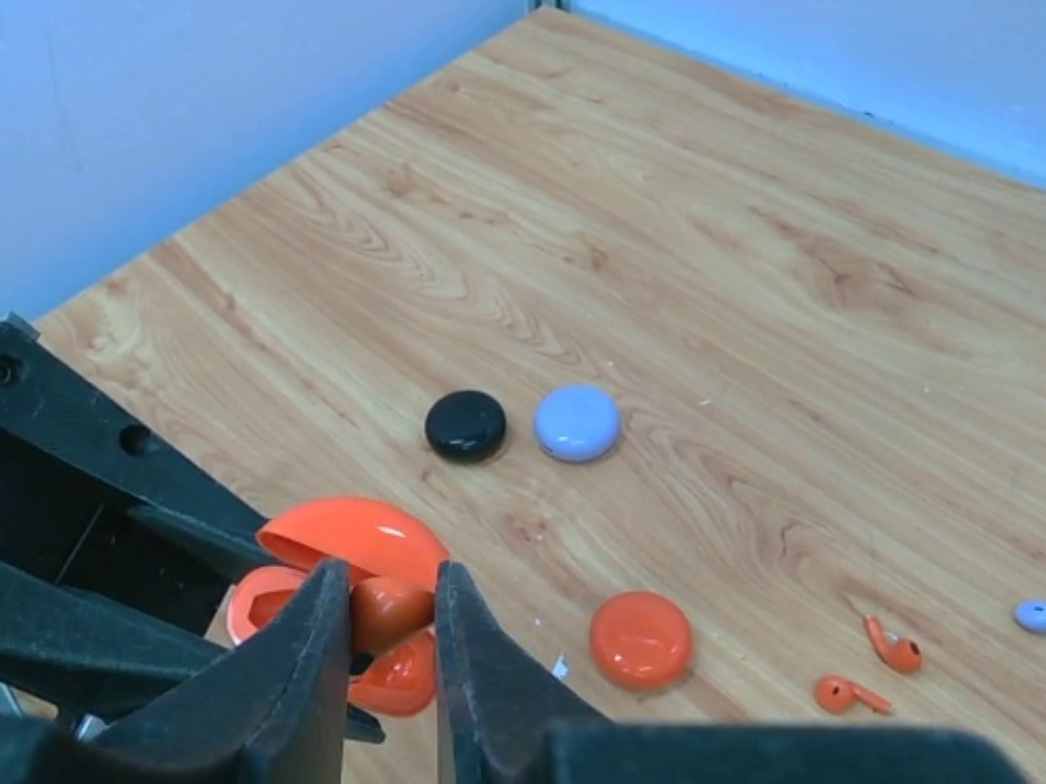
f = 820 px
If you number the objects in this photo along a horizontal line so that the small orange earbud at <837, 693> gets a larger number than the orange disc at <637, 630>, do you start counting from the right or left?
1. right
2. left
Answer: 2.
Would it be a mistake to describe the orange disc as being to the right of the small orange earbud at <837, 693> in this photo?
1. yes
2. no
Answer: 1.
